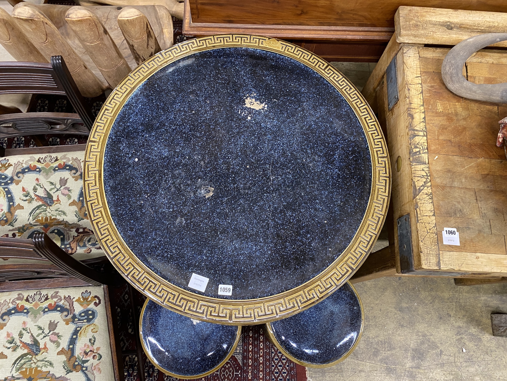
width of the circular glazed earthenware table in scene (mm): 790
the circular glazed earthenware table z-depth (mm): 1014
